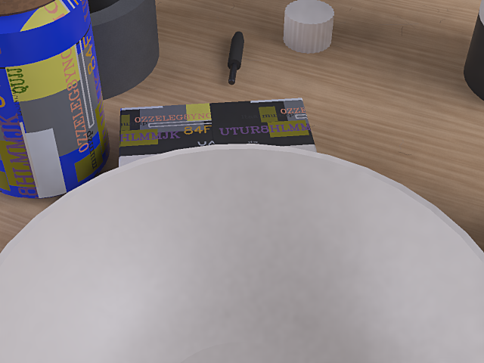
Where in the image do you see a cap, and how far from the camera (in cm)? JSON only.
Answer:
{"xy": [308, 26], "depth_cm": 43.3}

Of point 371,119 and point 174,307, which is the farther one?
point 371,119

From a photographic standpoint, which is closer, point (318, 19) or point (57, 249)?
point (57, 249)

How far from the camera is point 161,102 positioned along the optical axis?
16.07 inches

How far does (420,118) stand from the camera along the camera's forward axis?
40.0cm

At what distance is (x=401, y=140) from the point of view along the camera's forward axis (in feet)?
1.266

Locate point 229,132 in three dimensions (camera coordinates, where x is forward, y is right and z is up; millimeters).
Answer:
(344, -6, 23)

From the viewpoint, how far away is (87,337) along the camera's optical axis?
0.270m

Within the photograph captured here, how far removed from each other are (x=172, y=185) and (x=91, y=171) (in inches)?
3.07

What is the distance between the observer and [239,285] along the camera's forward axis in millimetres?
297

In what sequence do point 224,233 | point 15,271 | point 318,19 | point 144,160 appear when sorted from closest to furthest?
point 15,271
point 144,160
point 224,233
point 318,19

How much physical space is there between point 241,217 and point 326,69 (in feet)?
0.549

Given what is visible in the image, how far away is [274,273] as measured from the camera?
0.297m

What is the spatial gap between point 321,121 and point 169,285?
0.486ft

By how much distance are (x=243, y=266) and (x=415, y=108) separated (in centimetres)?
16.4

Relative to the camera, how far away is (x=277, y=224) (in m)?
0.296

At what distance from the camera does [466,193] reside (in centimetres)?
35.6

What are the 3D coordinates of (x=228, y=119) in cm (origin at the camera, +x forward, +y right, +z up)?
(35.2, -0.7, 3.1)
